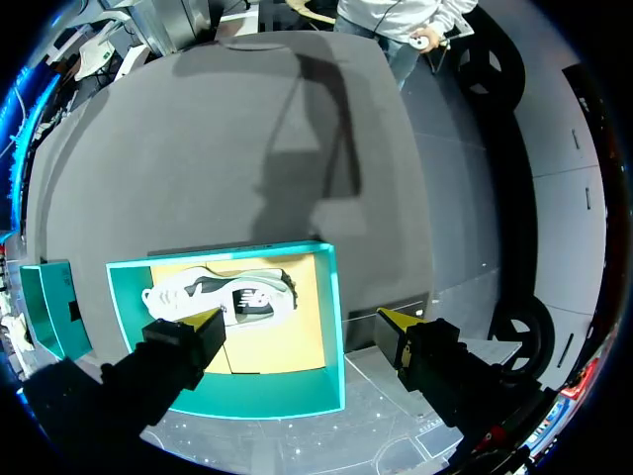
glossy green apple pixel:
Glossy green apple not found.
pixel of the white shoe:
column 223, row 298
